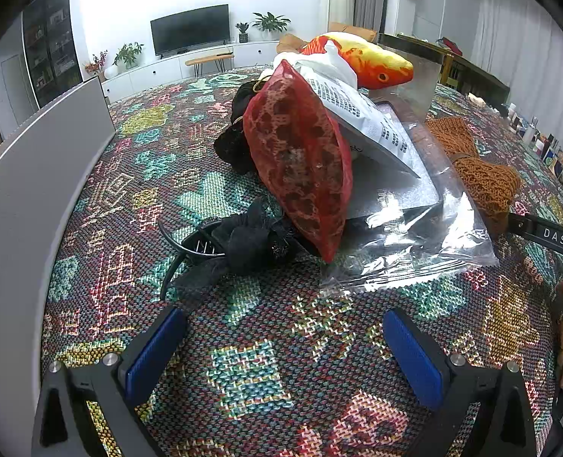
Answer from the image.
Q: How far is pixel (391,80) from me, looking through this camera?
A: about 18.4 centimetres
Q: What's the distance to the grey box at (389,186) from the camera position?
A: about 13.5 centimetres
Q: Pixel (374,167) is how far from the camera?
A: about 13.6 centimetres
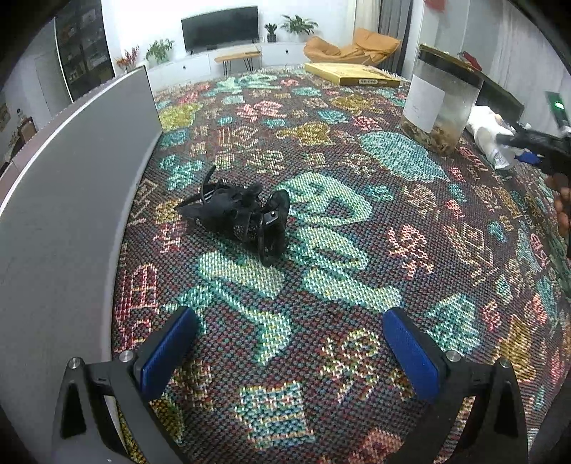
Q: How far is pixel (282,77) from me, looking through this camera?
A: about 34.2 centimetres
Q: What's the distance to pixel (407,218) from the camera position?
A: about 15.0 centimetres
Q: The patterned tablecloth at (357,250) is how far from the camera?
A: about 13.5 centimetres
